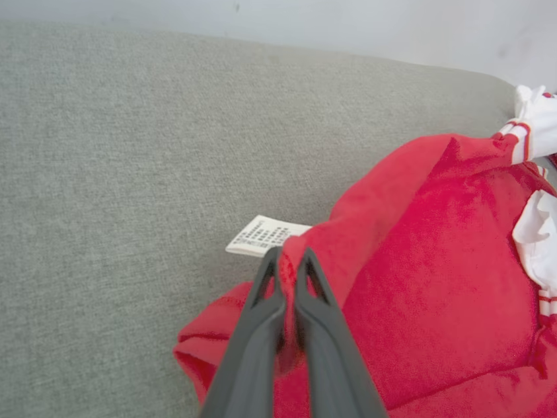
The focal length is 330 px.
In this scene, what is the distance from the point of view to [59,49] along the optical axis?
0.215 metres

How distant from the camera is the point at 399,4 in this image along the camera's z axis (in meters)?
0.619

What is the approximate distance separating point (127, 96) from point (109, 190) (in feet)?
0.247

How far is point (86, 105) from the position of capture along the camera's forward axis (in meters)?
0.194

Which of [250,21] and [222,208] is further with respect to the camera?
[250,21]

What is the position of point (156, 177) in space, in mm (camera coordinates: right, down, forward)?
(-68, -17, 181)

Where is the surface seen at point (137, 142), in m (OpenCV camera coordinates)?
(-0.082, -0.038, 0.190)

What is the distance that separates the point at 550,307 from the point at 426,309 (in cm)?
11.6

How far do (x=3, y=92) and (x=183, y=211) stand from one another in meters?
0.126

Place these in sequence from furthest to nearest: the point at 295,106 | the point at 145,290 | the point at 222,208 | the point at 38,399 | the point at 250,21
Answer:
the point at 250,21
the point at 295,106
the point at 222,208
the point at 145,290
the point at 38,399

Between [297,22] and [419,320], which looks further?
[297,22]

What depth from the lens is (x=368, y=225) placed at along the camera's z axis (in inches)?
5.27

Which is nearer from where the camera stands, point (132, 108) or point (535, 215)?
point (132, 108)

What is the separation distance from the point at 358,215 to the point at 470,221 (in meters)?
0.168

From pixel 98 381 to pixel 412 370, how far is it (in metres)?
0.153

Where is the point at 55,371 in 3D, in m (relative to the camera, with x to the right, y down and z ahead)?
(-0.084, 0.062, 0.121)

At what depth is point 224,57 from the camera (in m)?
0.269

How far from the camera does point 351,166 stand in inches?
9.40

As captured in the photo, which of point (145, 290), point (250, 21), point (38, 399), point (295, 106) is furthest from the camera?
point (250, 21)

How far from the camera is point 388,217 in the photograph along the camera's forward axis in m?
0.142

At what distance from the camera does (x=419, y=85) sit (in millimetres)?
347

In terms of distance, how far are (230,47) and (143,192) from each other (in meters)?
0.171

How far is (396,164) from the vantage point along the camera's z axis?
161mm
